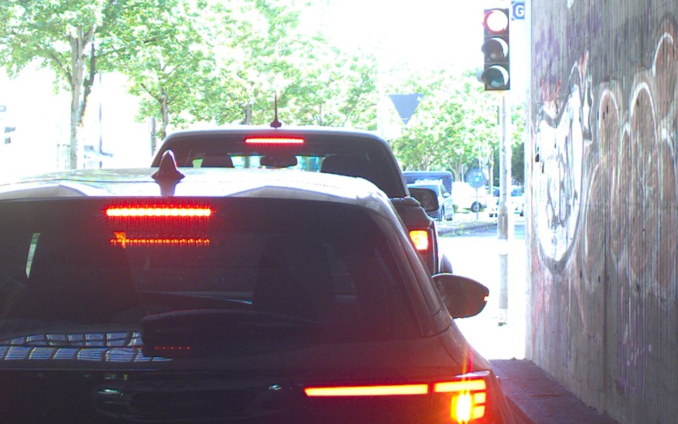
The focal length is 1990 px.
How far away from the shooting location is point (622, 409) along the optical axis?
39.0 ft

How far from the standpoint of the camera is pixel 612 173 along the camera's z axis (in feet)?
40.2

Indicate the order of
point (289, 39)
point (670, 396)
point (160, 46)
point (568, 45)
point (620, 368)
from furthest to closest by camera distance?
1. point (289, 39)
2. point (160, 46)
3. point (568, 45)
4. point (620, 368)
5. point (670, 396)

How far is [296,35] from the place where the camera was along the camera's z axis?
7770 centimetres

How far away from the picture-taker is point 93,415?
4229mm

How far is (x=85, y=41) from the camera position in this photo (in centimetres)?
5952

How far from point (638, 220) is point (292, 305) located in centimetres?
677

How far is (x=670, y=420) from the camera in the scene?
34.0 feet

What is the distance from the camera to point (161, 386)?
4344 millimetres

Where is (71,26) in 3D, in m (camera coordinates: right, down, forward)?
(-7.84, -5.39, 58.35)

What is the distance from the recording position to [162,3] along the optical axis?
58099mm

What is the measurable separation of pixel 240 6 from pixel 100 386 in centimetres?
6328

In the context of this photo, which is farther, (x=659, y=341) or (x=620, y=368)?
(x=620, y=368)

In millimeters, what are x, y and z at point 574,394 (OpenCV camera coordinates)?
(1581, 1218, 13371)

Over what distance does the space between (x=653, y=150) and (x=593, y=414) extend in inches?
83.4

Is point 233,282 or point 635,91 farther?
point 635,91

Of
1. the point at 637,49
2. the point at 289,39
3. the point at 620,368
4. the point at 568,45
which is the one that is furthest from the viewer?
the point at 289,39

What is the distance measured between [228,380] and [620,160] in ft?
25.8

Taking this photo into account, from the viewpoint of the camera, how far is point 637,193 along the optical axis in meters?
11.4

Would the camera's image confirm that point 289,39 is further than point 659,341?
Yes

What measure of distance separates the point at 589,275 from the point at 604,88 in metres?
1.35

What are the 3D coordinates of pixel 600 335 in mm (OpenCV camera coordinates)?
(1665, 785, 12700)

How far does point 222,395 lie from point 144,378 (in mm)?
193
